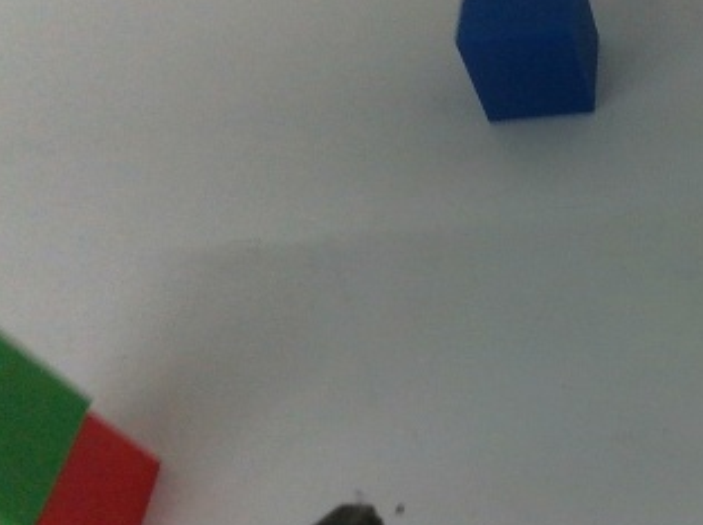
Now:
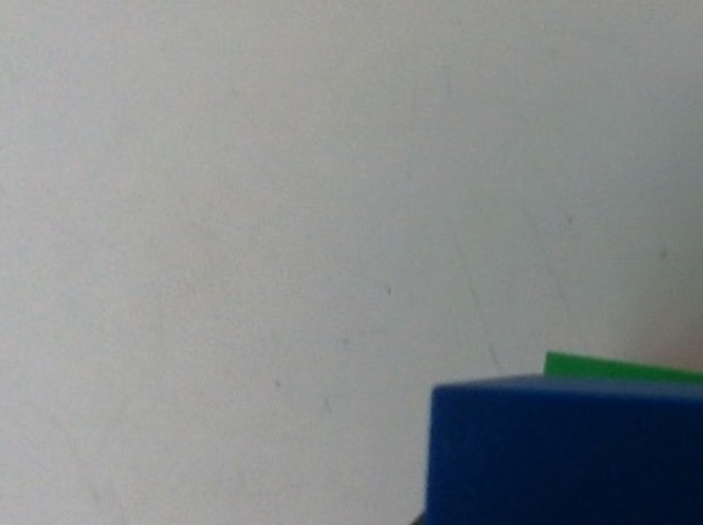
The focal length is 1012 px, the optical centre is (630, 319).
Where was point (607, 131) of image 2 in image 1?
[157, 266]
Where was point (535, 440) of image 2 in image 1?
moved
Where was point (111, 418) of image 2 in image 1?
out of view
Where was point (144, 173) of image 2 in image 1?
out of view
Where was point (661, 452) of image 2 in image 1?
moved
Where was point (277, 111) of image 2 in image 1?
out of view
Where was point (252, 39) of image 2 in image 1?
out of view
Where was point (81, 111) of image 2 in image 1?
out of view
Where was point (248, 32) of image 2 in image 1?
out of view
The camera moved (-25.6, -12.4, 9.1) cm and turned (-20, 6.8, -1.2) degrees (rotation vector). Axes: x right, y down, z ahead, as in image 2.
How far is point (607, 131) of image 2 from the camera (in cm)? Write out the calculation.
Same point in image 1: (157, 266)
Lens distortion: small
Without the rotation = (157, 266) rotated by (20, -6.8, 1.2) degrees = (-46, -142)
Parallax in x = -46 - 607 = -653 px
Pixels from centre = -46 - 630 = -676 px
Depth = (focal length * move right - pixels from centre * move ahead) / parallax = (1012 * (-25.6) - (-676) * 9.1) / (-653) = (-25907.2 - (-6151.6)) / (-653) = -19755.6 / (-653) = 30.3 cm
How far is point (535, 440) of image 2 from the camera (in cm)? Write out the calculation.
Same point in image 1: it moved, so can't triangulate
Depth by eye: about 9.1 cm
